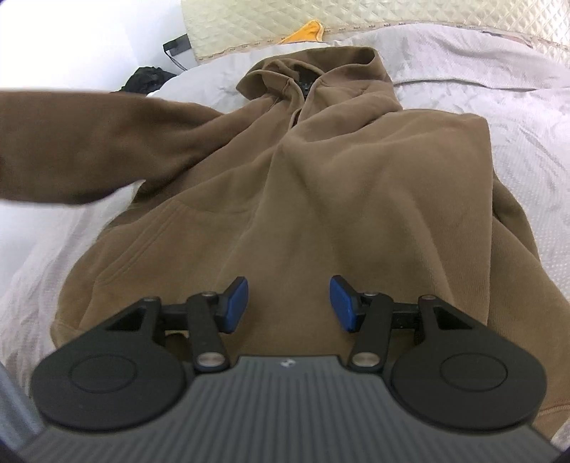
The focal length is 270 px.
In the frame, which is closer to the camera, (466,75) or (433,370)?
(433,370)

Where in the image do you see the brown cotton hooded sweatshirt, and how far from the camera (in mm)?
[320,185], 171 mm

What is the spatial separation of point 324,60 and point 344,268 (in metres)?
0.540

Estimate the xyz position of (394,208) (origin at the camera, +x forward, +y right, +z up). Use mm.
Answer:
(141, 59, 8)

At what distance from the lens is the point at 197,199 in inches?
9.70

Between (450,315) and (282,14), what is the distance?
3.770ft

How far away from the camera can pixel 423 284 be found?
11.0 cm

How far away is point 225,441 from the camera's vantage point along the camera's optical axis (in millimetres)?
34

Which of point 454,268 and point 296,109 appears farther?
point 296,109

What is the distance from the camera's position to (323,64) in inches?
20.30

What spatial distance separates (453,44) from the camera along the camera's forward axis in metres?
0.470

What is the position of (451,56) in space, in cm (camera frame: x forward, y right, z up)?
(48.4, 41.7, 43.0)

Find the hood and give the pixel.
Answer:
[320, 67]

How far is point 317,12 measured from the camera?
0.787 meters

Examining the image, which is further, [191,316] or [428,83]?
[428,83]

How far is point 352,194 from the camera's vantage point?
0.158m

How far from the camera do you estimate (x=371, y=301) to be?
0.306 feet

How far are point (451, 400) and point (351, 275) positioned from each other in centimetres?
9.9

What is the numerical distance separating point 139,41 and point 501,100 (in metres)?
1.644

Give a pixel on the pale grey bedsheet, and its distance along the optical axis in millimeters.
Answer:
(499,89), 458 millimeters
